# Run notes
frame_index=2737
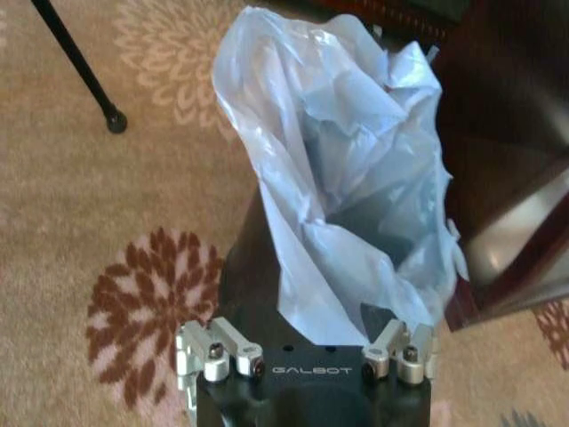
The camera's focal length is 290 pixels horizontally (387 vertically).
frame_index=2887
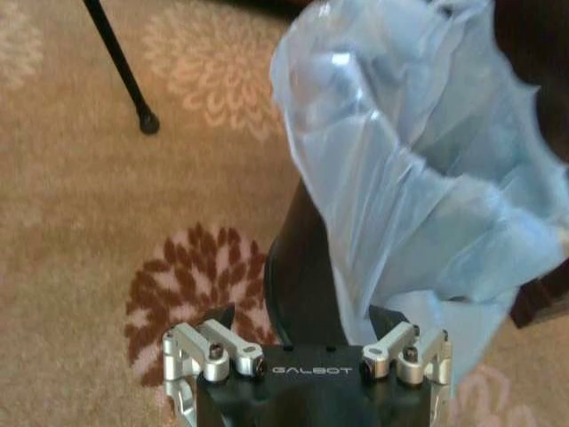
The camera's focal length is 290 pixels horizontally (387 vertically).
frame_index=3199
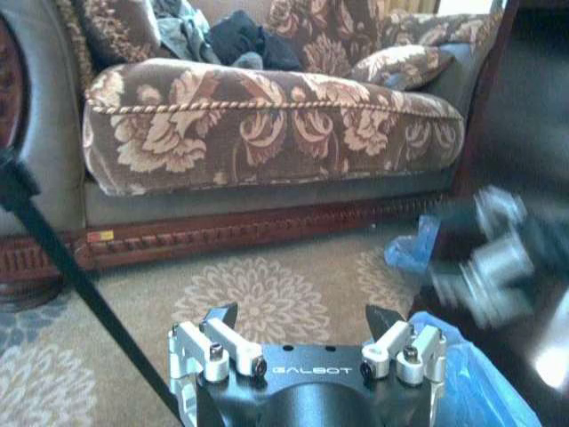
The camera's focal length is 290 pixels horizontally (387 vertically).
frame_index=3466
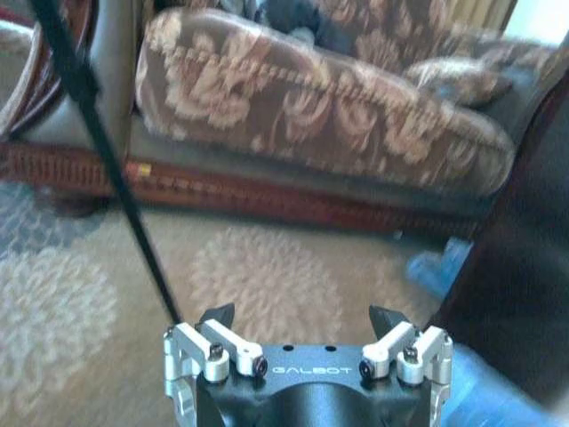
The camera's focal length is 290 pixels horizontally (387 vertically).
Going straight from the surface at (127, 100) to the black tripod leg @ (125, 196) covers 16.8 inches.
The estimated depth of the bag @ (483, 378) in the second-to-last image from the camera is 15.9 inches.
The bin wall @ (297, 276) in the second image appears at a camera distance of 14.4 inches.
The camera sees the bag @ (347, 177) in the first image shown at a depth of 14.9 inches.
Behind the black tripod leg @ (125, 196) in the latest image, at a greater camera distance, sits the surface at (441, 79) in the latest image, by 31.8 inches.
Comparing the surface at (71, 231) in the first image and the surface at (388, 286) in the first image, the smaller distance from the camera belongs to the surface at (388, 286) in the first image.
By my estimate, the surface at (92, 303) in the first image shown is 15.6 inches from the camera.
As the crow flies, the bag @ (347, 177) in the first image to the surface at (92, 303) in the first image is 14.6 inches.
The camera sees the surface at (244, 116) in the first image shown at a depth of 10.2 inches.
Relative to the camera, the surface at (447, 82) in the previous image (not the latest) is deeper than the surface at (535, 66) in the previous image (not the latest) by 25.4 inches.
